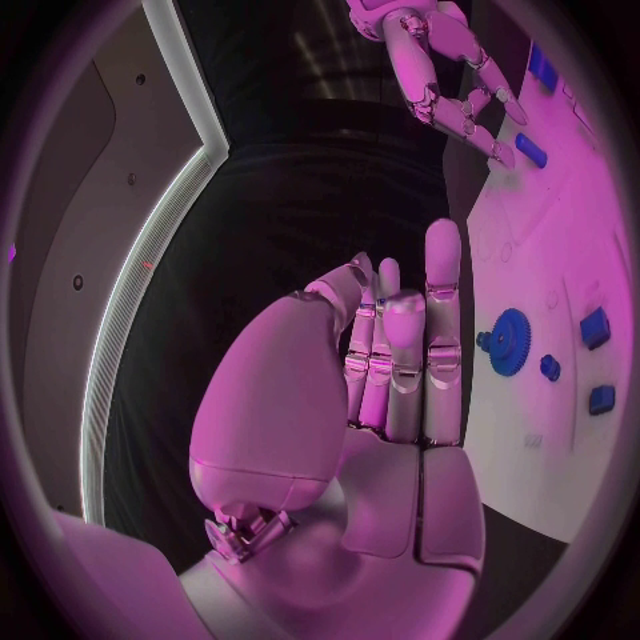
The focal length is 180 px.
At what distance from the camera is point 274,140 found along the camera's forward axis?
1.123 metres

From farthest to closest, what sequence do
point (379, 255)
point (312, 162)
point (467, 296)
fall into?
point (312, 162) > point (379, 255) > point (467, 296)

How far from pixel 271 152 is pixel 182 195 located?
73.6 centimetres

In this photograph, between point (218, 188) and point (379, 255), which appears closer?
point (379, 255)

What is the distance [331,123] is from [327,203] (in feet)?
1.897

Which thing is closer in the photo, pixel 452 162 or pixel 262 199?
pixel 452 162

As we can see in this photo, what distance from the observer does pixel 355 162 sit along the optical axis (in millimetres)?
888

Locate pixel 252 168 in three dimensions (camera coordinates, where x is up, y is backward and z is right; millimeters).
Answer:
(860, -1052, -489)

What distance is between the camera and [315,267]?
0.719m

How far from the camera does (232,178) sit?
1.071 metres

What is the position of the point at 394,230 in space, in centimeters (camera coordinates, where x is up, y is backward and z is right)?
(31.5, -71.4, 31.7)

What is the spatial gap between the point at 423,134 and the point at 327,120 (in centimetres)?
60.9

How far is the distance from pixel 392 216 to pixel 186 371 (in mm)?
1102

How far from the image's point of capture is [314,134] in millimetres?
1008

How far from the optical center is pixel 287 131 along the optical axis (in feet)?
3.393

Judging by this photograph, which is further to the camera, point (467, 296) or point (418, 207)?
point (418, 207)

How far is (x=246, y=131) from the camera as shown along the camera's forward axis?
107.6cm

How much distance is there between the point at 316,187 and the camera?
2.842 ft

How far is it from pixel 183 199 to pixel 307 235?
110.7 cm

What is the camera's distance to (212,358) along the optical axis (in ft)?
2.208

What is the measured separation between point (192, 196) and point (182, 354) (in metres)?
1.035

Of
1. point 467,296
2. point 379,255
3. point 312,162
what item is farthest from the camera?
point 312,162

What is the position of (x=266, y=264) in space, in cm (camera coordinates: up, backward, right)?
(19.7, -76.6, -24.8)
